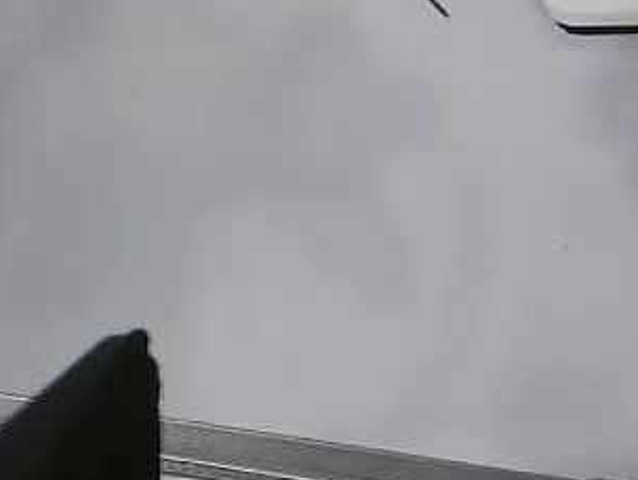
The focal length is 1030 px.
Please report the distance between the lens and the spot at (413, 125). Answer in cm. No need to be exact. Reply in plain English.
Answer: Measured from the camera, the spot at (413, 125) is 39 cm away.
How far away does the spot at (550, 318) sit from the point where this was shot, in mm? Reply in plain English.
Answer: The range from the camera to the spot at (550, 318) is 345 mm.
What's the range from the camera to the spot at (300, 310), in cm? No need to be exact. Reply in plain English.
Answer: The spot at (300, 310) sits 37 cm from the camera.
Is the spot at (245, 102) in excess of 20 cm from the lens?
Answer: yes
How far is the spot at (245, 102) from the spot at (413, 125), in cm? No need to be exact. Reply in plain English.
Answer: The spot at (245, 102) and the spot at (413, 125) sit about 7 cm from each other.
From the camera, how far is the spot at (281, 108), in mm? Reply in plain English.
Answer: In this image, the depth of the spot at (281, 108) is roughly 406 mm.
